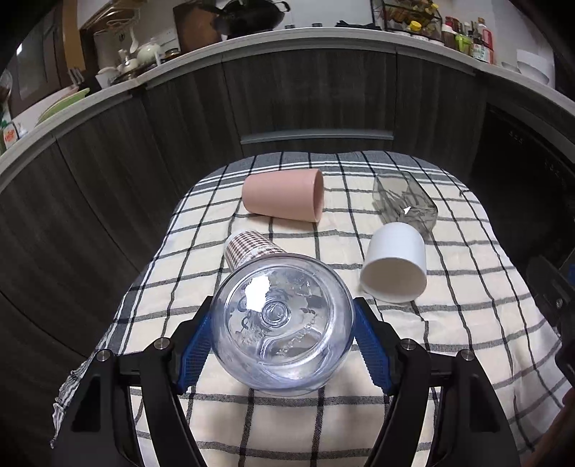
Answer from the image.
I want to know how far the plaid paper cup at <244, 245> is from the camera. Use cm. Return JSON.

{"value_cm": 21.7}

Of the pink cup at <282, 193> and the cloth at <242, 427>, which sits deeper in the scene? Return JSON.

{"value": "pink cup"}

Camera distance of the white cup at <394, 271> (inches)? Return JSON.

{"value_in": 7.3}

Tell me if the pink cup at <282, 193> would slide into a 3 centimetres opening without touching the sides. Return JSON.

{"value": false}

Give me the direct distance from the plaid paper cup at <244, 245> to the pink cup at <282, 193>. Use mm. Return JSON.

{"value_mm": 98}

